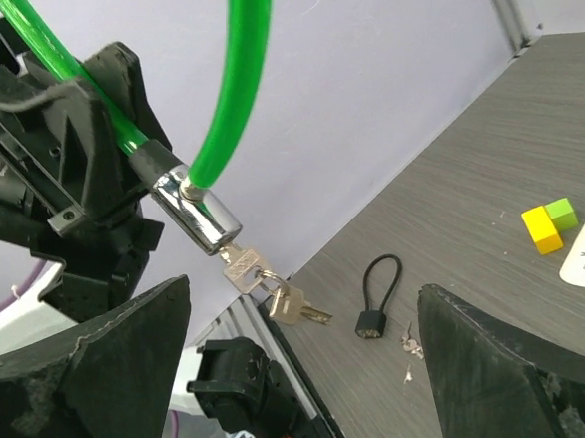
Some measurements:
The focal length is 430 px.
The distance from the fingertips to the key at (245, 263) is 2.0 inches.
